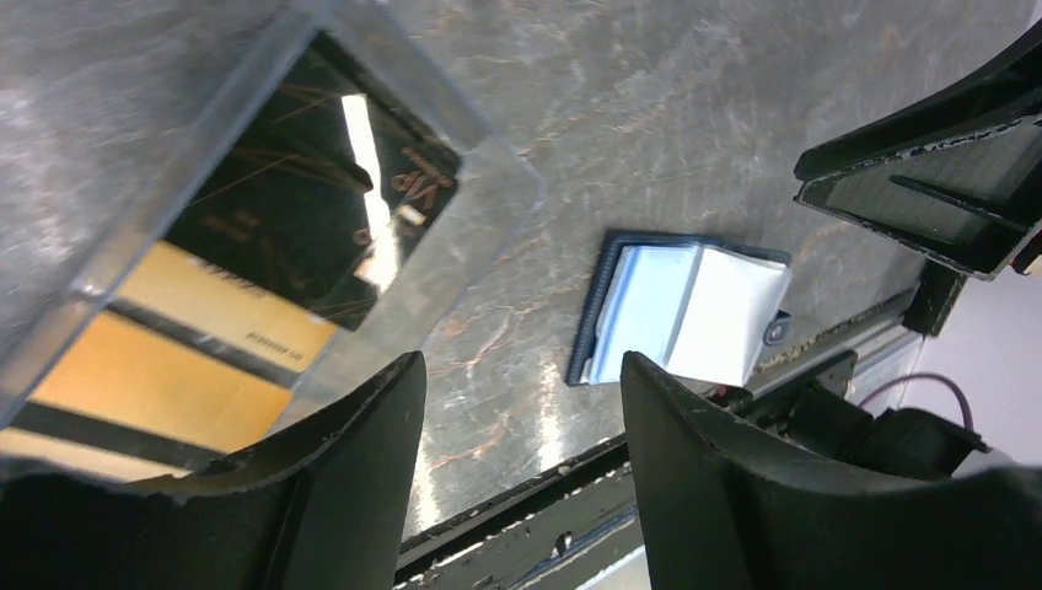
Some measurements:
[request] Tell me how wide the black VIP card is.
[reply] 7.6 cm
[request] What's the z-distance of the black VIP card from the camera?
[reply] 20.1 cm
